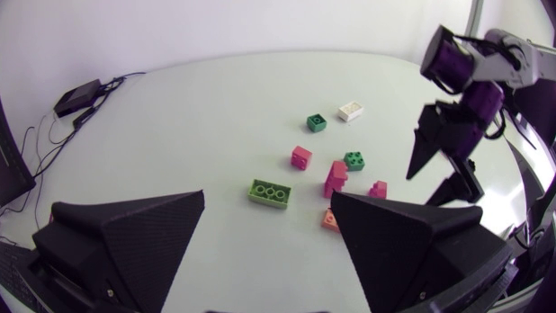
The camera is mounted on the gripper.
Would you say the spot at (140, 46) sits under 90 cm away from the camera? yes
The spot at (425, 87) and the spot at (181, 188): distance, in centimeters? 87.0 cm
Now determine: the spot at (325, 254) or the spot at (213, 290), which is farther from the camera? the spot at (325, 254)
Checking: how far is the spot at (425, 87) from my camera right now, in centimeters? 62.0 cm
In this photo, does the spot at (254, 238) lie less than 50 cm from the point the shot was taken from? yes
Determine whether the spot at (181, 188) is located at a distance greater than 70 cm from the camera. no
